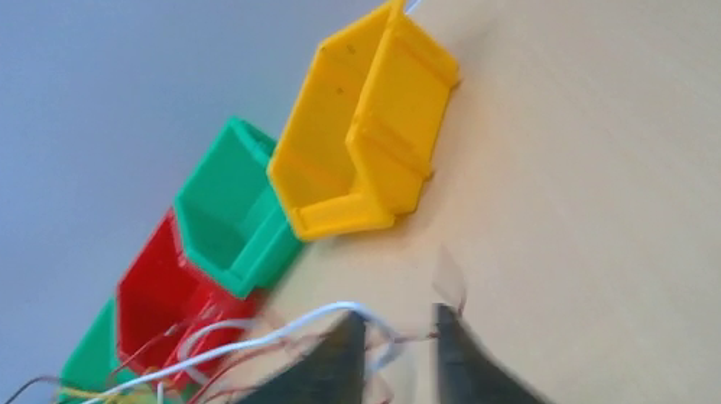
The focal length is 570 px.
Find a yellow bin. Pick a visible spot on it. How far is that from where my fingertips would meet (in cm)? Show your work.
Where the fingertips would meet: pixel (400, 323), depth ≈ 14.9 cm
Yellow bin: pixel (361, 130), depth ≈ 39.5 cm
Ahead = object depth - fingertip depth = 39.5 - 14.9 = 24.6 cm
Right of the fingertips ≈ -3.5 cm
Down from the fingertips ≈ -10.2 cm
Distance = √(ahead² + right² + down²) = √(24.6² + (-3.5)² + (-10.2)²) = 26.9 cm
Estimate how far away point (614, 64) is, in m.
0.356
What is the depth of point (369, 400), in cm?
37.7
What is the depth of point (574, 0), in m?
0.415
